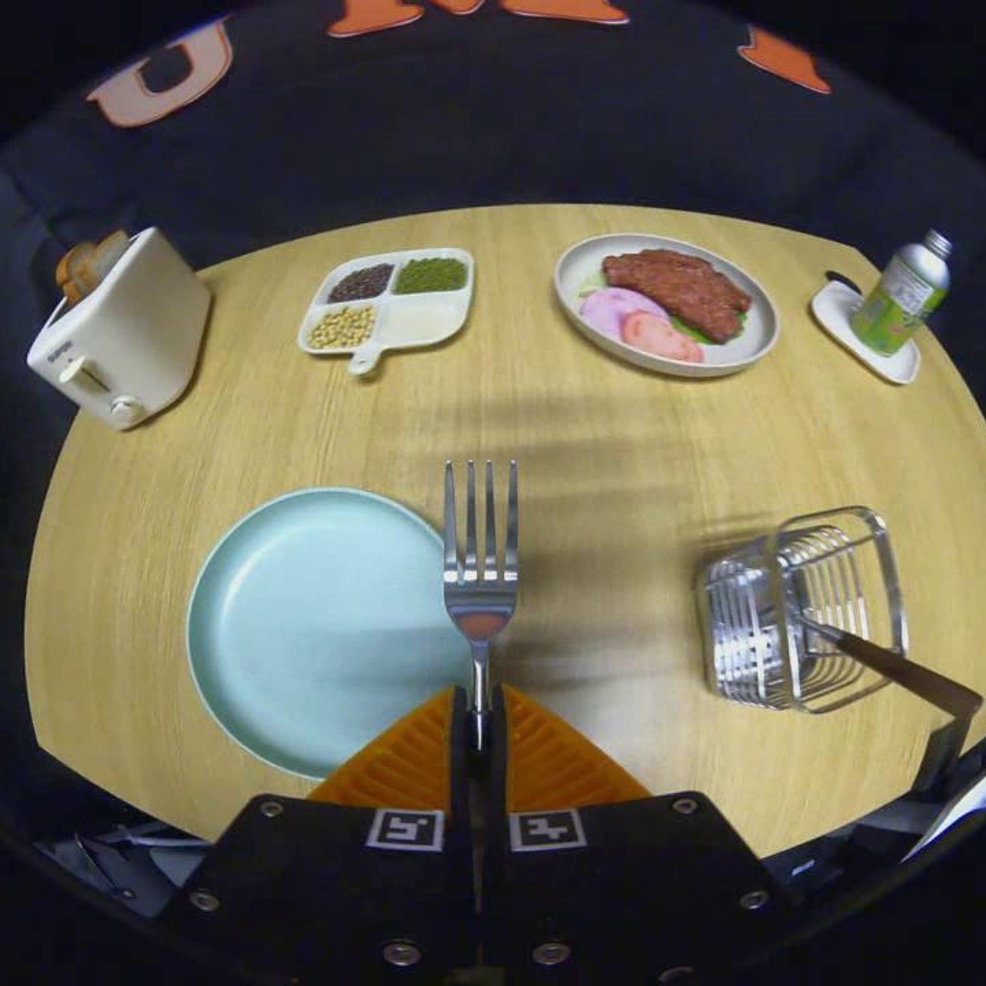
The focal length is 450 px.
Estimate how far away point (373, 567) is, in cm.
28.2
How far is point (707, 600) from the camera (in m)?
0.231
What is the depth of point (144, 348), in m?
0.314
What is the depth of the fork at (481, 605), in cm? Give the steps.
Physical size ≈ 2.4 cm
Edge pixels: (445, 605), (514, 605)
Apparent size = 514 - 445 = 69 px
Depth = focal length × physical size / apparent size = 450 × 2.4 / 69 = 15.7 cm
